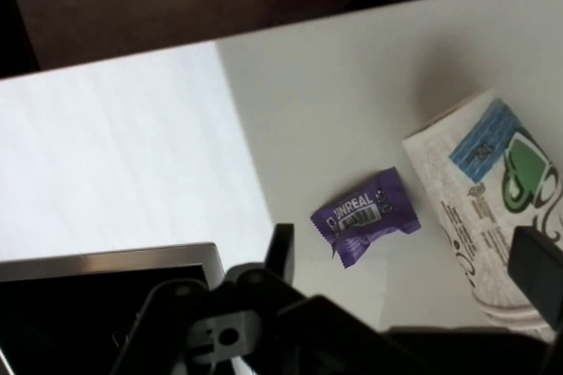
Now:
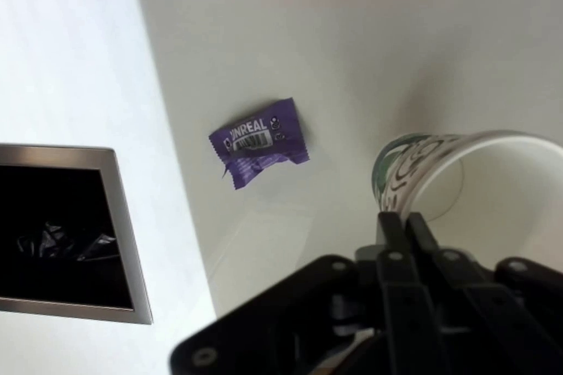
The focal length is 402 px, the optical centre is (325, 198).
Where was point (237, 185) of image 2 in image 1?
[346, 264]
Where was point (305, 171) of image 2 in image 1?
[414, 239]
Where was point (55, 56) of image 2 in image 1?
[154, 162]
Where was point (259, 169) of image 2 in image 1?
[367, 244]
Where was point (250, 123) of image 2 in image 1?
[355, 199]
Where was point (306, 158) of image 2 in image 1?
[417, 226]
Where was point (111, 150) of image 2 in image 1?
[212, 244]
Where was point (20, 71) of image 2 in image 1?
[122, 181]
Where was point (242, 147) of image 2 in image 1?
[350, 225]
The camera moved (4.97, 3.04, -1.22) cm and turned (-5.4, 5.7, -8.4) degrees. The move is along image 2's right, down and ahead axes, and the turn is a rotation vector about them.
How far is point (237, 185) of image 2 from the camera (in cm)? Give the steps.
Same point in image 1: (346, 264)
Lens distortion: small
Without the rotation = (346, 264) rotated by (5.4, -5.7, 8.4) degrees = (299, 225)
Parallax in x = 299 − 237 = 62 px
Pixels from centre = 299 − 325 = -26 px
Depth = (focal length × move right − pixels from centre × move ahead) ÷ parallax = (402 × 4.97 − (-26) × (-1.22)) ÷ 62 = (1997.94 − 31.72) ÷ 62 = 1966.22 ÷ 62 = 31.7 cm
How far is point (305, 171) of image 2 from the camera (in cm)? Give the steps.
Same point in image 1: (414, 239)
Lens distortion: small
Without the rotation = (414, 239) rotated by (5.4, -5.7, 8.4) degrees = (368, 210)
Parallax in x = 368 − 305 = 63 px
Pixels from centre = 368 − 325 = 43 px
Depth = (focal length × move right − pixels from centre × move ahead) ÷ parallax = (402 × 4.97 − 43 × (-1.22)) ÷ 63 = (1997.94 − (-52.46)) ÷ 63 = 2050.4 ÷ 63 = 32.5 cm
